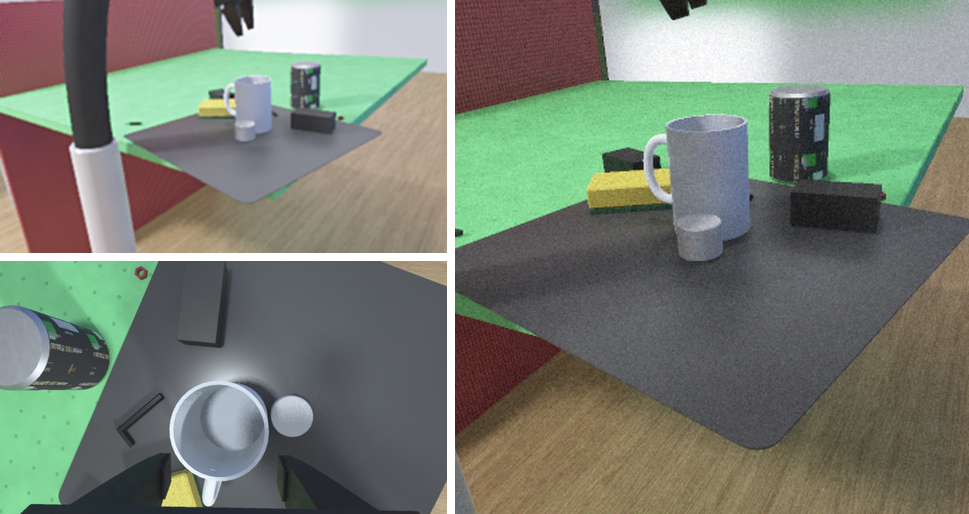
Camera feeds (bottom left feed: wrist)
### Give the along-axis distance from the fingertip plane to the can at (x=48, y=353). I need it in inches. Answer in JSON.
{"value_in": 5.1}

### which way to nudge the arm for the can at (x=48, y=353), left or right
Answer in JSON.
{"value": "left"}

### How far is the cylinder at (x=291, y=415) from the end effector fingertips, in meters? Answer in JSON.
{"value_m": 0.178}

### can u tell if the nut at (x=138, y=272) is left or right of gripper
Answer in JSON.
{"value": "left"}

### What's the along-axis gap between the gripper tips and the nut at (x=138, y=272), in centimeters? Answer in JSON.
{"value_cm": 24.8}

